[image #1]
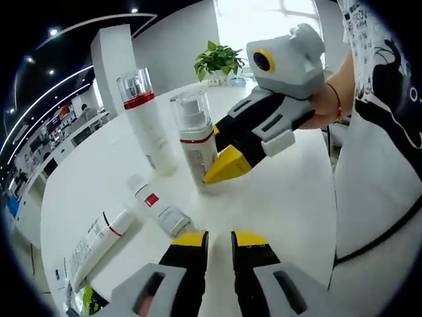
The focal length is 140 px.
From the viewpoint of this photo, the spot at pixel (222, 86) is 33.2 inches away.
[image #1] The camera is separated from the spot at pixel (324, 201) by 5.5 inches.
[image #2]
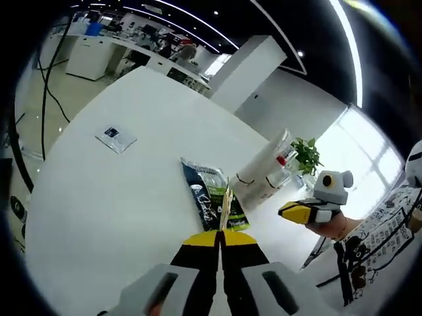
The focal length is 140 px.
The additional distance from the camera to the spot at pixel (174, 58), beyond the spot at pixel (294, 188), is 65.8 inches.
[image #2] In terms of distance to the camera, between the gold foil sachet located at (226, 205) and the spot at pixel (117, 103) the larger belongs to the spot at pixel (117, 103).
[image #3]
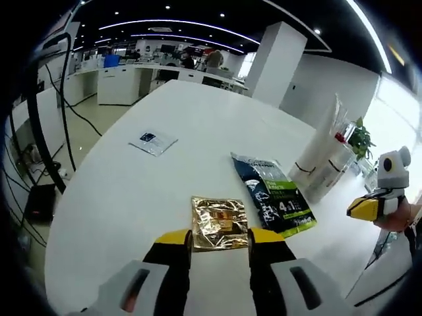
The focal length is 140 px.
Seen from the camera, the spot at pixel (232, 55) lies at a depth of 157.7 inches.
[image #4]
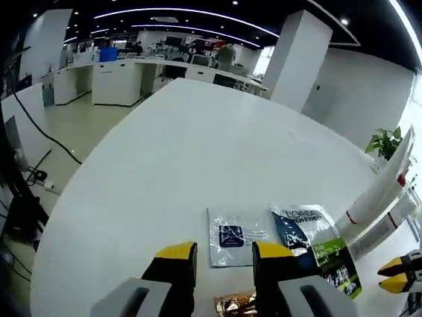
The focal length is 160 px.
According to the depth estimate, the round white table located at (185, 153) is 8.6 inches from the camera.
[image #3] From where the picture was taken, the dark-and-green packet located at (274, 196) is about 7.3 inches away.
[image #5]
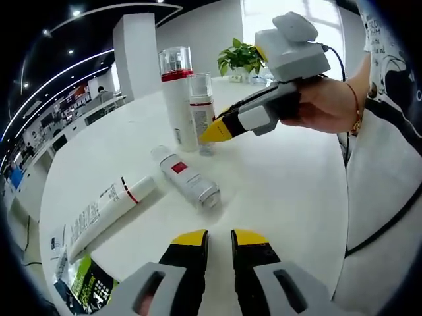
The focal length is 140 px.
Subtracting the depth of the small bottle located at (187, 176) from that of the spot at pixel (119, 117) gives 14.5 inches.
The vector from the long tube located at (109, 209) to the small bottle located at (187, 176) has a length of 4.0 inches.
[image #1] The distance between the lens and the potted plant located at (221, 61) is 30.8 inches.
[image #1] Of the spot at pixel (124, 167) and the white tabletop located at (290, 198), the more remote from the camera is the spot at pixel (124, 167).
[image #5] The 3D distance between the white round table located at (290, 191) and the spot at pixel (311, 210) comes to 1.4 inches.
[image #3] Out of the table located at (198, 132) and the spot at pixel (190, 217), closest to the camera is the spot at pixel (190, 217).
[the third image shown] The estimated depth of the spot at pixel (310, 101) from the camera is 86.2 inches.
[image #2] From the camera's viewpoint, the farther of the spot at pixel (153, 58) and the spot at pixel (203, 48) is the spot at pixel (203, 48).
